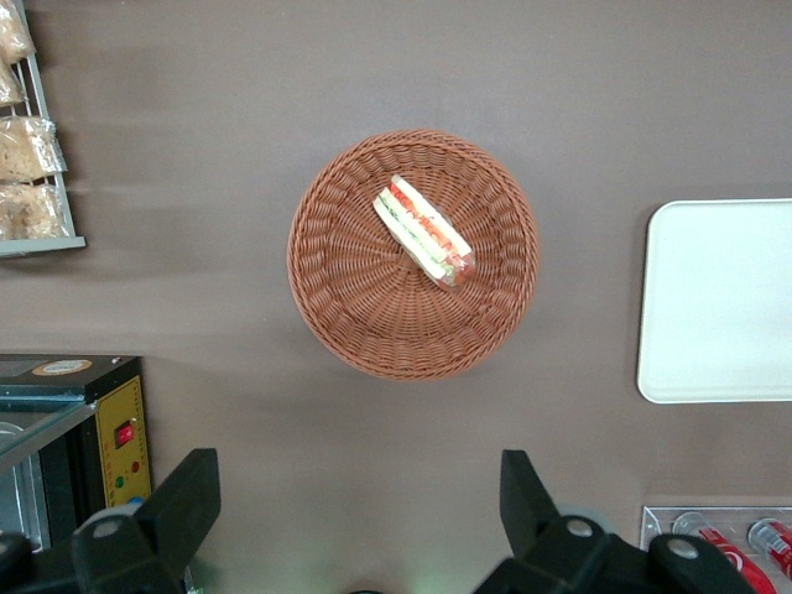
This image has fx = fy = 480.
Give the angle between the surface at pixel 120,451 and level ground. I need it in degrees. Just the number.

89

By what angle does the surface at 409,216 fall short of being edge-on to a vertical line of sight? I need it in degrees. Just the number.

47

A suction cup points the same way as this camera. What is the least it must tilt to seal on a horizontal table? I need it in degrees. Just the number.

10

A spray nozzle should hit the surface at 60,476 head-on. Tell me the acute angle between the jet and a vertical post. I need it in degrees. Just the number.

6

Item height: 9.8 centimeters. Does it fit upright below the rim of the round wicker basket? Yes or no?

no

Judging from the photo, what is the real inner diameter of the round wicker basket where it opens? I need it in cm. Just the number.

27.4

